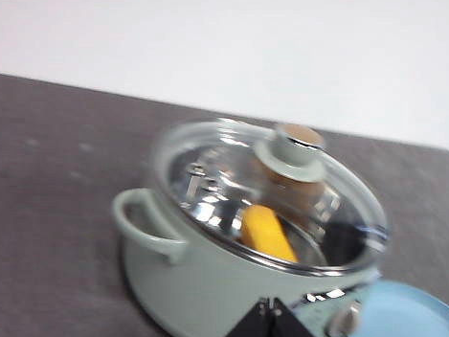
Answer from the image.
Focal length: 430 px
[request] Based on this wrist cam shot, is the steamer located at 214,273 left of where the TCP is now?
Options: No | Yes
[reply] Yes
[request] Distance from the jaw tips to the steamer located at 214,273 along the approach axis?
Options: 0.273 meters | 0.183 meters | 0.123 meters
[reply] 0.183 meters
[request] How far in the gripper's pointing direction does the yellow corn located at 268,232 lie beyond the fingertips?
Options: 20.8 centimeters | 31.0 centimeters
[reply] 31.0 centimeters
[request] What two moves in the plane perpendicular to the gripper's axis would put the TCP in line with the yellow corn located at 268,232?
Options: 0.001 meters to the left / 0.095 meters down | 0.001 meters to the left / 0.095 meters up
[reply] 0.001 meters to the left / 0.095 meters down
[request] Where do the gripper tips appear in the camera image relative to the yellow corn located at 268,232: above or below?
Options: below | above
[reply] below
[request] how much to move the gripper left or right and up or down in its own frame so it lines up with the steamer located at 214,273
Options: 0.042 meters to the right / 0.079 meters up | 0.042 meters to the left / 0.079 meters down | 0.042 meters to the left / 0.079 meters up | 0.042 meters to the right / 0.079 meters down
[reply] 0.042 meters to the left / 0.079 meters down
